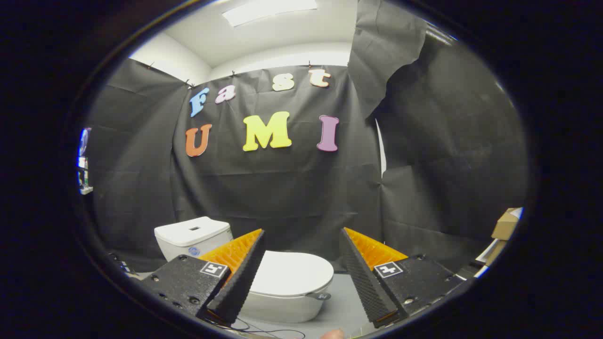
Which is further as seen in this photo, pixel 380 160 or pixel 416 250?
pixel 380 160

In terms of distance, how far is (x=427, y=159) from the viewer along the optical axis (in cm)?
49.8

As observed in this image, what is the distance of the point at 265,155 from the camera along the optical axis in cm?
110.4

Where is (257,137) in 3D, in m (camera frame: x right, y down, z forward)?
(-0.367, -0.301, 1.101)

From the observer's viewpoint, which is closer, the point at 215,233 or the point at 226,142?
the point at 215,233

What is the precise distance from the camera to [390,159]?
844mm

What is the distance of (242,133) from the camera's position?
1101 millimetres

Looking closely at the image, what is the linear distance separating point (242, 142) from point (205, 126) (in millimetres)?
478

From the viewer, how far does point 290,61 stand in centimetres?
121.6

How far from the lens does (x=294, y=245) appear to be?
1.123m

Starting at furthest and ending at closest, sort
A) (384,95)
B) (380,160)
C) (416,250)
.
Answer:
(380,160) → (384,95) → (416,250)

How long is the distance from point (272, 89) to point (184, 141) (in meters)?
1.017

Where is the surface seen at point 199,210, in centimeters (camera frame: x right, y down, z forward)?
(-98.1, 41.0, 109.5)

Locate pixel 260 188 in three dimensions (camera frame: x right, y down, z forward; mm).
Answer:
(-342, 146, 1116)

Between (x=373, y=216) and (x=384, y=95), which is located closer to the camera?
(x=384, y=95)

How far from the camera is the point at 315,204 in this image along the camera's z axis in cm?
112.8

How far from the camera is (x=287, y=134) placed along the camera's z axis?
1.098 metres

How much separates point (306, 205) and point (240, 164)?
0.630 metres

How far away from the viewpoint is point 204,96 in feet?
3.626

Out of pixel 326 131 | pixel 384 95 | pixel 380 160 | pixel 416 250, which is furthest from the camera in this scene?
pixel 326 131

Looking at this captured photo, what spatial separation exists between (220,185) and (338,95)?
129.4cm

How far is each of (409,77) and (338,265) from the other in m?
1.483

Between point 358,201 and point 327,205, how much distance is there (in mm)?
238
